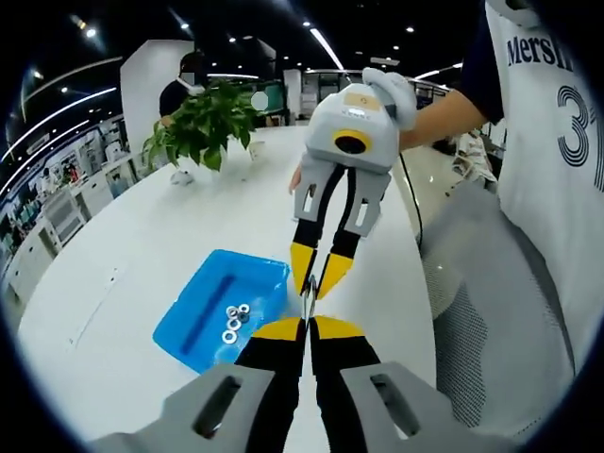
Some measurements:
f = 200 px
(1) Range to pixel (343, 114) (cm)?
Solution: Looking through the camera, pixel (343, 114) is about 11.4 cm away.
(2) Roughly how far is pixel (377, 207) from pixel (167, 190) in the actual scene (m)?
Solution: Pixel (167, 190) lies at a distance from pixel (377, 207) of about 0.756 m.
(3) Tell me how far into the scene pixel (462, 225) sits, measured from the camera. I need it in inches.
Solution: The depth of pixel (462, 225) is 10.8 in.
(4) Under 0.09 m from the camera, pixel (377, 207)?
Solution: No.
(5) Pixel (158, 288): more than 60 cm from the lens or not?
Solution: No.
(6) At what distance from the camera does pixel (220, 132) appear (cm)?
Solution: The camera is separated from pixel (220, 132) by 49.8 cm.
